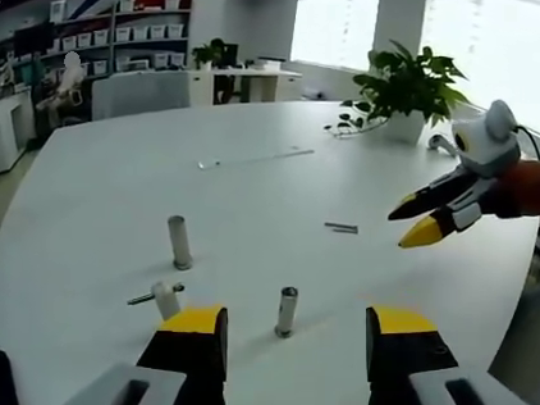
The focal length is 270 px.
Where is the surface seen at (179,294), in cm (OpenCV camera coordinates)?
(-10.0, 10.0, 27.4)

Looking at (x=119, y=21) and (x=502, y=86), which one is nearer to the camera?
(x=502, y=86)

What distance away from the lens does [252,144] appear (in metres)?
0.695

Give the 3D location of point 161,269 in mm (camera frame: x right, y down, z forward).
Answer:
(-131, 81, 302)

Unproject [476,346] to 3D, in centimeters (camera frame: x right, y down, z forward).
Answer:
(22.8, 16.9, 20.6)

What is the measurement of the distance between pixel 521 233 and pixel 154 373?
0.672 metres

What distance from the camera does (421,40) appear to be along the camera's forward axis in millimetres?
2038

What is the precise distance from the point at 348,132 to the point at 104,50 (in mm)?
4950

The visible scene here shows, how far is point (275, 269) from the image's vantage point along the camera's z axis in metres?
0.320

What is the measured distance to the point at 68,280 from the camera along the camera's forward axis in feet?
0.843

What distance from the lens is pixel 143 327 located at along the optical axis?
0.230 meters

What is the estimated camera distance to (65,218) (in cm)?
35.6

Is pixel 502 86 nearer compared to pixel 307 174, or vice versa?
pixel 307 174

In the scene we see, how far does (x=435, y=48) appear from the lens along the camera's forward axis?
77.12 inches

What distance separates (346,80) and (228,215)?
3273mm

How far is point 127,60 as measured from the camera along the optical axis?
395.1cm

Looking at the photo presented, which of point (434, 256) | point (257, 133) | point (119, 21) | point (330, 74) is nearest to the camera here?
point (434, 256)

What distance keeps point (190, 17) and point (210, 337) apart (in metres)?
5.529

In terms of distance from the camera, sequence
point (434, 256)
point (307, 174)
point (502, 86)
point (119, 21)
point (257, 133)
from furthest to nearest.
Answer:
point (119, 21)
point (502, 86)
point (257, 133)
point (307, 174)
point (434, 256)

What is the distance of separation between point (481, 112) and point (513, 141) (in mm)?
2297

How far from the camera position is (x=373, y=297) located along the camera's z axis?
0.931 ft

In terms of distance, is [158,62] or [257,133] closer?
[257,133]

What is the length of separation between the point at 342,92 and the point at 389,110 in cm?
273.2
